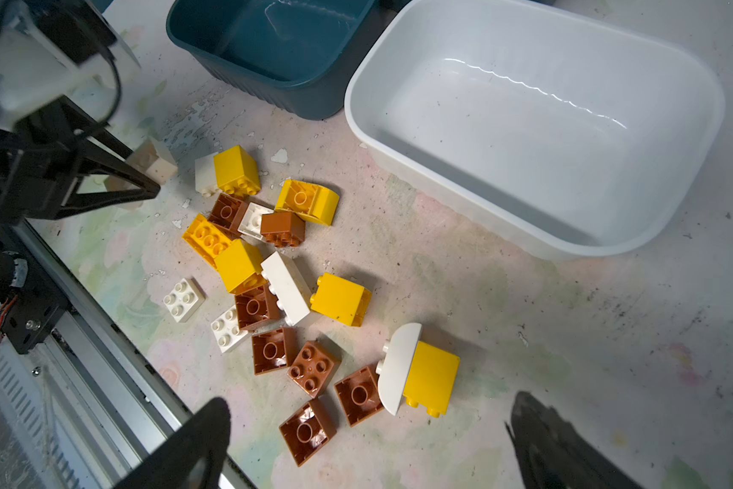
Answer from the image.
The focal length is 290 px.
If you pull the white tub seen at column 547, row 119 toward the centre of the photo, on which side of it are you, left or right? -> Left.
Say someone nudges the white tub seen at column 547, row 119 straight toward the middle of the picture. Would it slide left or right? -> Left.
